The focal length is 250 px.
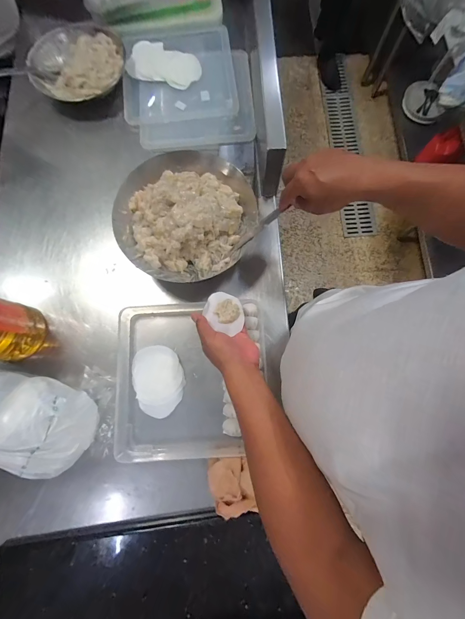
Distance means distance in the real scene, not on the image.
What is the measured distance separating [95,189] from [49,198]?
0.367 ft

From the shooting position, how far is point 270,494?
0.972ft

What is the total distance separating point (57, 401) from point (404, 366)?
1.688 ft

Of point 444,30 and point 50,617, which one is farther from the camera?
point 444,30

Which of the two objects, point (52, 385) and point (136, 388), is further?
point (136, 388)

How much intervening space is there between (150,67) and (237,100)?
268 mm

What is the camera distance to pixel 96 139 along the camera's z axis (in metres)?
0.672

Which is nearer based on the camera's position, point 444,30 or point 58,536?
point 58,536

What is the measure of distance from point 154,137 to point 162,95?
0.393 ft

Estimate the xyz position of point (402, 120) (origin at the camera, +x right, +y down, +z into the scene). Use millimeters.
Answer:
(989, -1097, 1481)

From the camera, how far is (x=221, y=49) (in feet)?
2.327

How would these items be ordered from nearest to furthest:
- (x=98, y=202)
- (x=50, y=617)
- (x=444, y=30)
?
(x=50, y=617), (x=98, y=202), (x=444, y=30)

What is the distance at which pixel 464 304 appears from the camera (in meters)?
0.180

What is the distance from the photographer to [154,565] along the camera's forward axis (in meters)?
0.451

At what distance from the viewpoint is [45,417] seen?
41.7cm

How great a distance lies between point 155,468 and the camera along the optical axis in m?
0.511

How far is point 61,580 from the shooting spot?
437 millimetres

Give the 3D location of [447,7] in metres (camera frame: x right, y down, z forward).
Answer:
(0.867, -1.217, 1.026)

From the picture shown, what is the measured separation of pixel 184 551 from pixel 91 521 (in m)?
0.186

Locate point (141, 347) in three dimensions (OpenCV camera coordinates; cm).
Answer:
(-19.5, 8.0, 54.4)

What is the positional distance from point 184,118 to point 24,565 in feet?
3.224

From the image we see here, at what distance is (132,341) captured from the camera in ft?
1.795

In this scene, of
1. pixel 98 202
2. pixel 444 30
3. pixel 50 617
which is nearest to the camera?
pixel 50 617
